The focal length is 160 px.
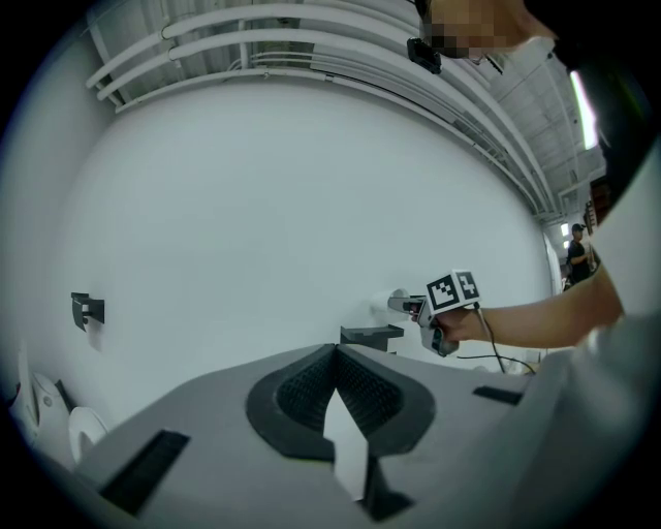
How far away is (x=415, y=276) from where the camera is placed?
0.549 metres

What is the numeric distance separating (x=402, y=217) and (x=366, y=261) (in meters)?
0.263

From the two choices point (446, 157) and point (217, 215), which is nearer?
point (217, 215)

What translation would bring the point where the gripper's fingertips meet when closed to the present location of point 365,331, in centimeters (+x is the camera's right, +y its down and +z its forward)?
(8.8, 13.6, 30.3)

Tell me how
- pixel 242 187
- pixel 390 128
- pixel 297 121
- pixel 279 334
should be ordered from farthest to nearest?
pixel 390 128 > pixel 297 121 > pixel 242 187 > pixel 279 334

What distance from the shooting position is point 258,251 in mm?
441

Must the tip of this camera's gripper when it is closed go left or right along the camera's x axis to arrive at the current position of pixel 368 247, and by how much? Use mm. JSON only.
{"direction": "right", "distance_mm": 120}

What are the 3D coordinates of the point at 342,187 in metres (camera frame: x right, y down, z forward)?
(0.043, -0.289, 0.551)

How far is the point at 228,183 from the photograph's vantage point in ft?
1.504

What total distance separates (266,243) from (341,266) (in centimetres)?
24.1

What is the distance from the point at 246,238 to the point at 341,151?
1.757 feet

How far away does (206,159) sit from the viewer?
1.488 feet

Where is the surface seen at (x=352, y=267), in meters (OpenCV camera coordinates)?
(0.070, 0.010, 0.498)

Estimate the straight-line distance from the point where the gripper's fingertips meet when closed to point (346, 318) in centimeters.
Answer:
37.2

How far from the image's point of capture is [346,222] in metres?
0.524

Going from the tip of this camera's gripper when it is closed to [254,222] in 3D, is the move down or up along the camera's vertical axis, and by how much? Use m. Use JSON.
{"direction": "up", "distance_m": 0.185}

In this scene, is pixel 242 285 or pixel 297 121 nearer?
pixel 242 285

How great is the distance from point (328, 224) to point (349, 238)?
0.270 feet

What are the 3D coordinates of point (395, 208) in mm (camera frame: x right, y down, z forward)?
(261, -229, 589)

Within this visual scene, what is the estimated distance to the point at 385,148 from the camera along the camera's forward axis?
0.666m

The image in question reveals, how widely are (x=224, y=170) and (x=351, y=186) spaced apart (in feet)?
1.601

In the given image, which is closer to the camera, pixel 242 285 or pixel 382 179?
pixel 242 285

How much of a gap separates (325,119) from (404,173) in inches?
19.15

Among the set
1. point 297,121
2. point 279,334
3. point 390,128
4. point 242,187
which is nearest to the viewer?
point 279,334

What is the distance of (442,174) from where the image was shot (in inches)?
29.41

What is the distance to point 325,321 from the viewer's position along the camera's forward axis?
445 millimetres

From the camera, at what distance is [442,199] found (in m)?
0.687
